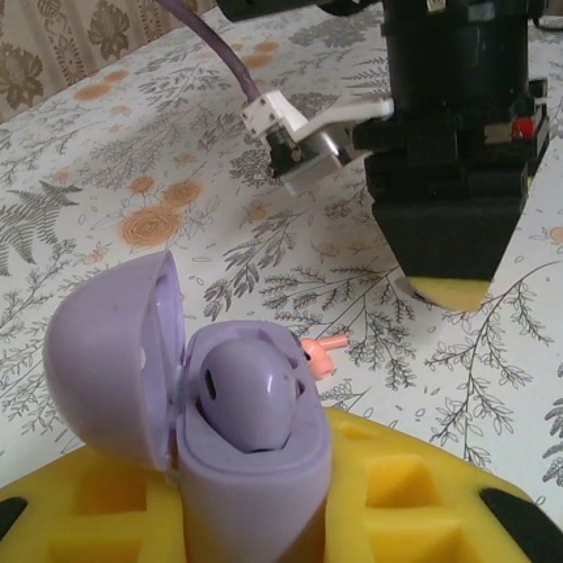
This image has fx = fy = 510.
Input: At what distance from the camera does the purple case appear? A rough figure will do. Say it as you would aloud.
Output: Six centimetres.
